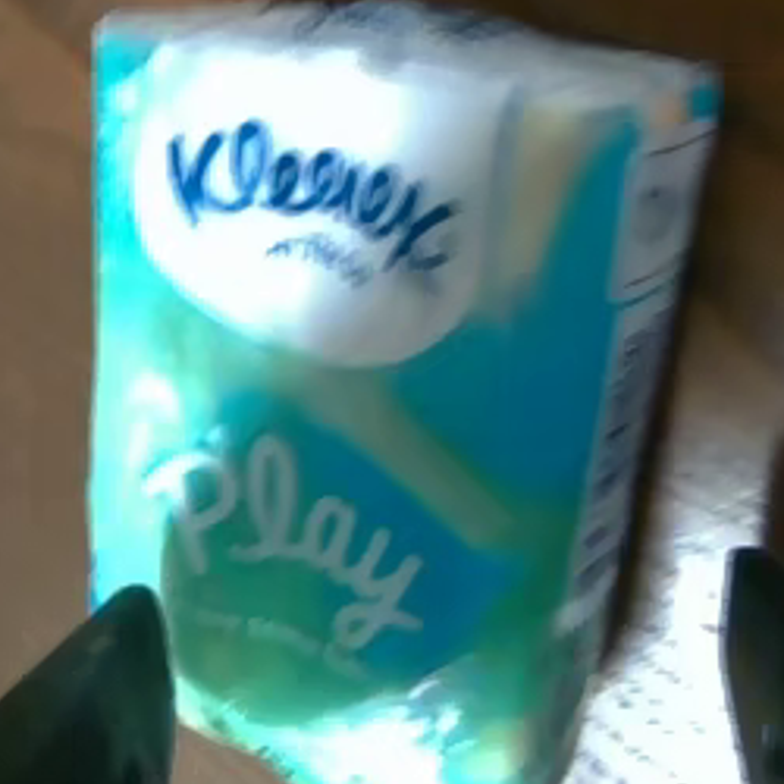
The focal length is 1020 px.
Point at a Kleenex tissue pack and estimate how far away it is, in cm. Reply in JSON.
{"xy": [399, 174], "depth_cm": 7.8}
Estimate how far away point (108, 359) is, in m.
0.098
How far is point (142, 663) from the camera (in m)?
0.087
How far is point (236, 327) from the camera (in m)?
0.088
